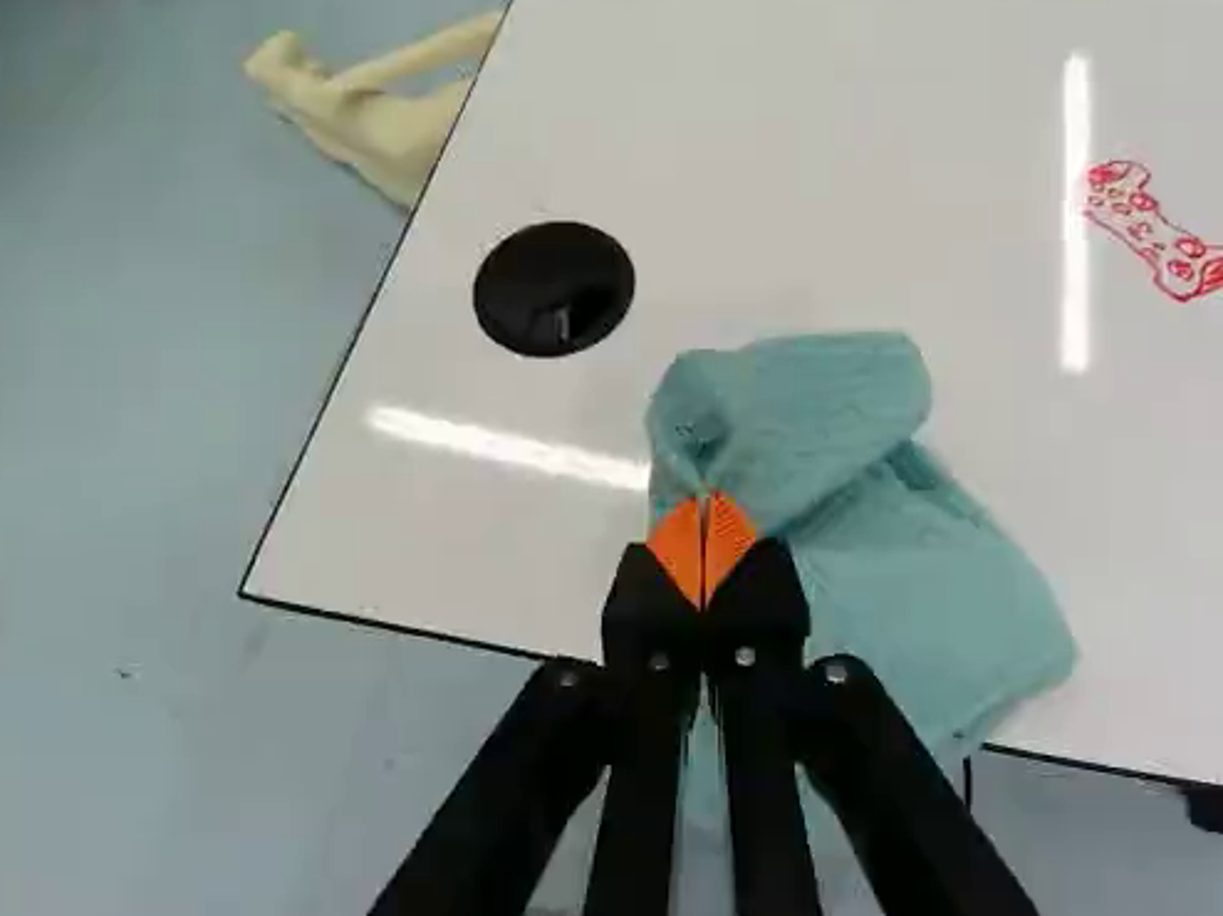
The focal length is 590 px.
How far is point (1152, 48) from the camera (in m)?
0.393
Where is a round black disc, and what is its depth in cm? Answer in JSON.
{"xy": [553, 290], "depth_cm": 32.5}
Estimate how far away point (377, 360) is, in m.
0.311
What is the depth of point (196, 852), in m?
0.834
